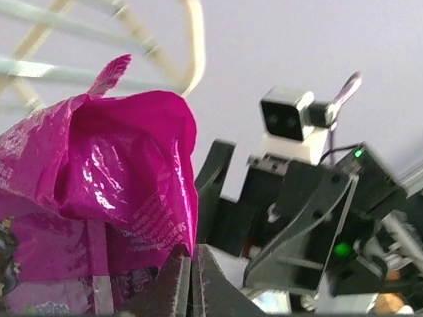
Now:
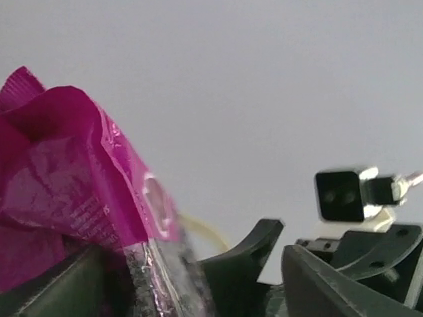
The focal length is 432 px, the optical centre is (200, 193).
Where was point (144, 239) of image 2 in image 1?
moved
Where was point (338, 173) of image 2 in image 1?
moved
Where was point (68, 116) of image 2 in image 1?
moved
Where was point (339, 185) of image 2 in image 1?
moved
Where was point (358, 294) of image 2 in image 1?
on the gripper
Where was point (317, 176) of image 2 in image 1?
moved
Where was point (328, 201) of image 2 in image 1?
moved
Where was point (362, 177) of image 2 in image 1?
moved
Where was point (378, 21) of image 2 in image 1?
out of view
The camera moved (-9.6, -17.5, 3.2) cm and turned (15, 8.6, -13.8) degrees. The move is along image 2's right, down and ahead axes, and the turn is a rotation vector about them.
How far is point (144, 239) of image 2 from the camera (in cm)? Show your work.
In image 1: it moved, so can't triangulate
Depth by eye ≈ 12.1 cm
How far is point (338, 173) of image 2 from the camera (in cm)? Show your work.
In image 1: it moved, so can't triangulate
Depth by eye ≈ 33.0 cm
